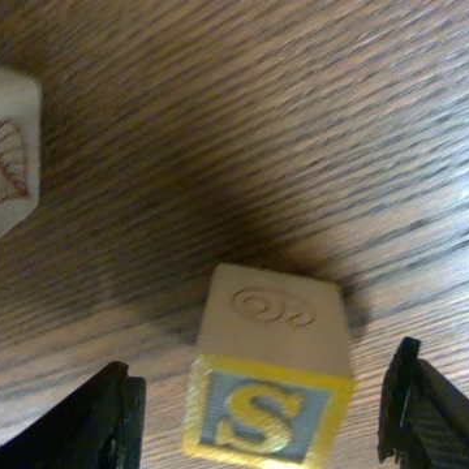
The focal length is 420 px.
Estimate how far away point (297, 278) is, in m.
0.102
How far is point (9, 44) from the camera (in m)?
0.084
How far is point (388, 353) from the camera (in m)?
0.113
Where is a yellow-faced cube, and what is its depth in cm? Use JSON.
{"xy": [271, 386], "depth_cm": 7.6}
